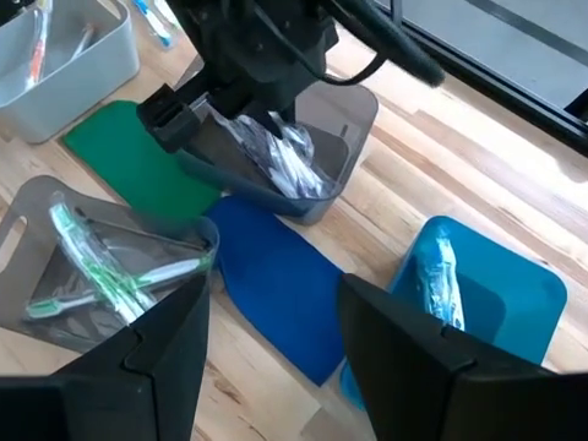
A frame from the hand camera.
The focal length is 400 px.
Up or down, and how much, to bring the fingers in line with the grey bin at column 336, row 109 in the wrist camera picture? Answer in metres. Answer in JSON. Positive means up. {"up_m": 0.015}
Tell me whether the grey bin at column 336, row 109 is left or right of the end effector. Answer in JSON. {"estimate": "right"}
What is the distance between the camera and the grey bin at column 336, row 109? Answer in metres. Answer in JSON. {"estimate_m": 0.441}
